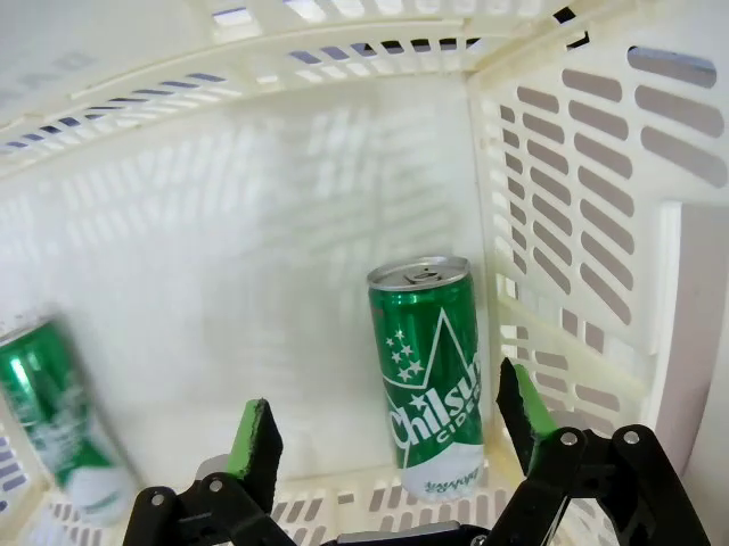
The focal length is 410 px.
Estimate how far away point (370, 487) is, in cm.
24.0
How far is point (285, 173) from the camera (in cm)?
20.7
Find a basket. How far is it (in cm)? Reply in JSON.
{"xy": [216, 162], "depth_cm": 20.2}
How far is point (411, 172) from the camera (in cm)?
21.2
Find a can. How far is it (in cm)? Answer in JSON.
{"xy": [422, 296], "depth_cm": 17.1}
